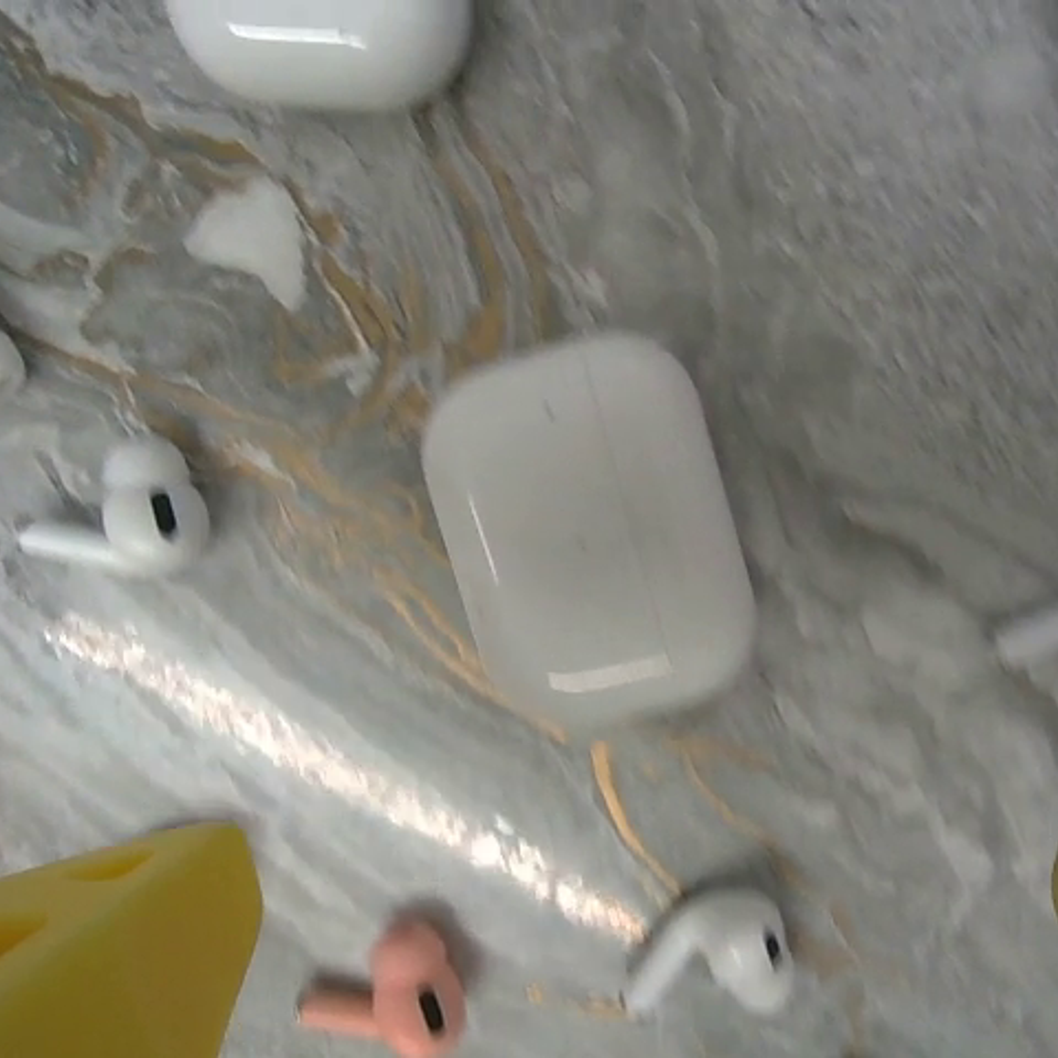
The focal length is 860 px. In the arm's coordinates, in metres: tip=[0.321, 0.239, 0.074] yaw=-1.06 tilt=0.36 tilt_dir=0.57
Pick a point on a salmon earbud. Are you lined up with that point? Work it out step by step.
Salmon earbud: at (393, 999)
Spot straight below the gripper: (660, 727)
Gap right in the image ≈ -0.048 m
Gap up in the image ≈ -0.050 m
Image right, in the arm's axes = (cos(yaw), sin(yaw)) = (cos(-1.06), sin(-1.06)) = (0.489, -0.872)
Image up, in the arm's axes = (-sin(yaw), cos(yaw)) = (0.872, 0.489)
Move = gap right * image right + gap up * image up = -0.048 * (0.489, -0.872) + (-0.050) * (0.872, 0.489) = (-0.067, 0.017) m
Target = tip + move = (0.321, 0.239) + (-0.067, 0.017) = (0.254, 0.256) m
Length of the move = sqrt((-0.067)^2 + 0.017^2) = 0.069 m
Lined up (within 0.02 m)? 0.069 >= 0.02, so no
